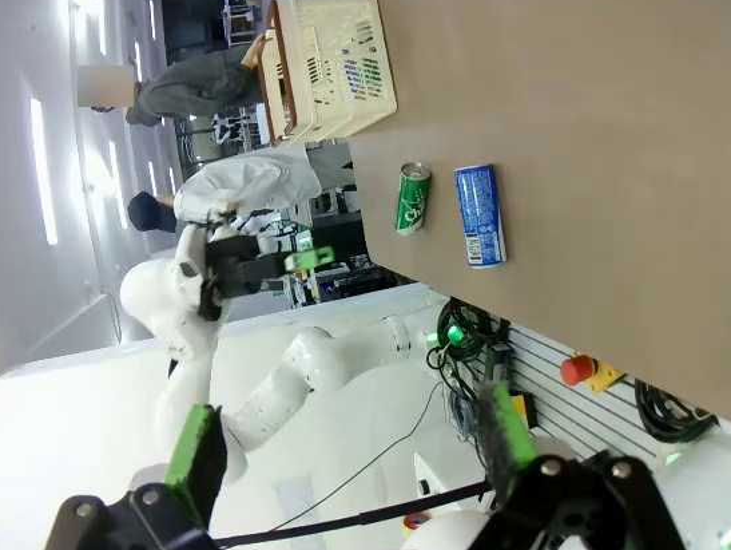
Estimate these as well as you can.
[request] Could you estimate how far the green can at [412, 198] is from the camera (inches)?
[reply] 33 in, roughly.
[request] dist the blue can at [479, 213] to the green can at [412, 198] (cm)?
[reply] The distance is about 23 cm.
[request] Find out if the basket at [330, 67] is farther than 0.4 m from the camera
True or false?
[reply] true
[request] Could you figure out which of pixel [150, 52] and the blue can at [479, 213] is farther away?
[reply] I think pixel [150, 52].
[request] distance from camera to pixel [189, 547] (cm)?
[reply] About 8 cm.
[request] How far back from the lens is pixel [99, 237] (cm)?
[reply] Its depth is about 344 cm.
